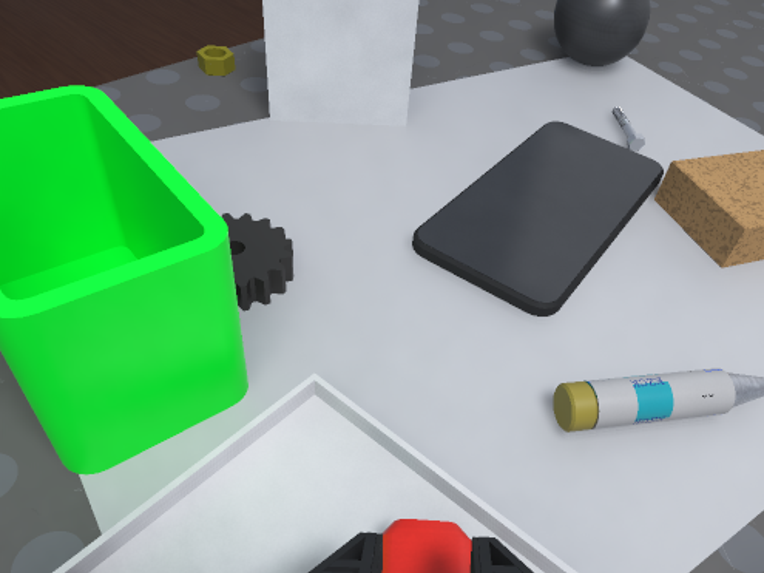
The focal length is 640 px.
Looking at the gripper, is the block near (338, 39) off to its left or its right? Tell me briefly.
Left, that's it.
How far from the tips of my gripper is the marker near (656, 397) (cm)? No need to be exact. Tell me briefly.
It's 12 cm.
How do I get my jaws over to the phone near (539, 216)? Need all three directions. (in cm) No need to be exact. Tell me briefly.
5 cm right, 6 cm up and 19 cm forward to reach the phone near (539, 216).
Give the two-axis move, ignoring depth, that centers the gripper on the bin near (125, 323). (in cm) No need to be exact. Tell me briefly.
The move is 8 cm left and 5 cm up.
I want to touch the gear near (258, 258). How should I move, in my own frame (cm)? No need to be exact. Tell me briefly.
7 cm left, 5 cm up and 13 cm forward, relative to the hand.
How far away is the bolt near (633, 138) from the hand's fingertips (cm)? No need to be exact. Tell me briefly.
roughly 32 cm
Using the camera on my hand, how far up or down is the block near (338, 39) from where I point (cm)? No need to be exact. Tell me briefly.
14 cm up in the wrist view.
